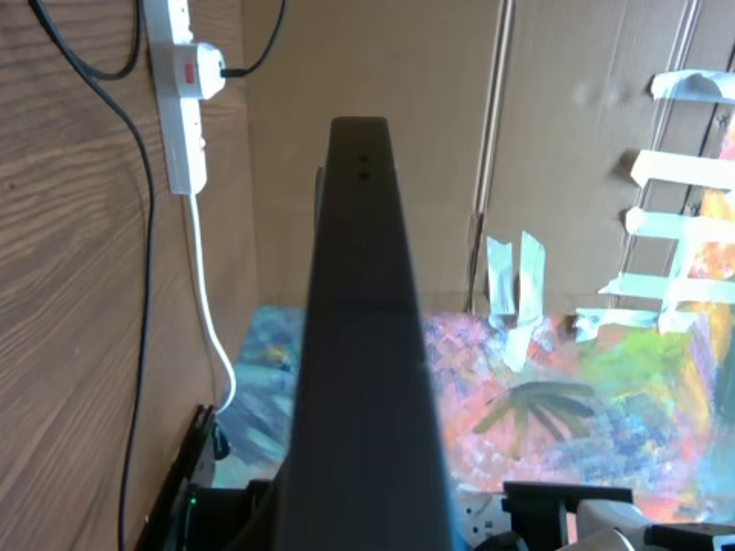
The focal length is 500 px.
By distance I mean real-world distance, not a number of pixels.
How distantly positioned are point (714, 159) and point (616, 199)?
0.625 ft

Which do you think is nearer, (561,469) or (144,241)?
(144,241)

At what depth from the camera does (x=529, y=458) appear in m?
1.270

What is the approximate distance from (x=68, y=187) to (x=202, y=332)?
1.123ft

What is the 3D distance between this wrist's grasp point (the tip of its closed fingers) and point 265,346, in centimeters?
104.6

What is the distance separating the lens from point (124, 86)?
0.417 meters

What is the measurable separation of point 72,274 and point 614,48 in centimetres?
90.6

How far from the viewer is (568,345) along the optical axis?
44.30 inches

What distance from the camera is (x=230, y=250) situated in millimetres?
792

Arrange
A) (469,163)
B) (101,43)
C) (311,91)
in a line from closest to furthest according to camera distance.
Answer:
(101,43) → (311,91) → (469,163)

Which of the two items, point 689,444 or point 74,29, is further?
point 689,444

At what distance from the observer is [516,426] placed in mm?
1224

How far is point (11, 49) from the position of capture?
11.03 inches

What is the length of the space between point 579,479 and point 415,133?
100.6cm

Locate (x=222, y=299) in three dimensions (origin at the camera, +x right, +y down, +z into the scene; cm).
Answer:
(-21.8, 3.6, 74.6)

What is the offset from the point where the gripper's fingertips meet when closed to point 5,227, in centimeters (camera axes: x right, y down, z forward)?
(-20.6, -6.2, 18.5)

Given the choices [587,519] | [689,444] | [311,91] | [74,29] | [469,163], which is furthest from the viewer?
[689,444]

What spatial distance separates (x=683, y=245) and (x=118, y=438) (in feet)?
3.519

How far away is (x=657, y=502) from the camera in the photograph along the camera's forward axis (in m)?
1.347

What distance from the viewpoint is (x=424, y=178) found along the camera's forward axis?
37.23 inches

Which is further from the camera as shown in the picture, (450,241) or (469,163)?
(450,241)

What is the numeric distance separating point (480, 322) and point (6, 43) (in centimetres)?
95.9

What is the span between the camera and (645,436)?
125.1 cm

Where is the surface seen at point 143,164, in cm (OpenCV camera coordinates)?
(-20.9, -10.4, 46.0)

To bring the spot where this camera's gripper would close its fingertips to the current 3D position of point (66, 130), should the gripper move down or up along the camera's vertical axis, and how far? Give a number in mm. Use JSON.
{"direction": "up", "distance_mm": 133}

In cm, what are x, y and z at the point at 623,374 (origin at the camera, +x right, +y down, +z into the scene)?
(59.9, 23.1, 116.6)

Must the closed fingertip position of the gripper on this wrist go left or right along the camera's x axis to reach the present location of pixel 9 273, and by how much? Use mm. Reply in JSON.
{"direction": "left", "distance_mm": 207}
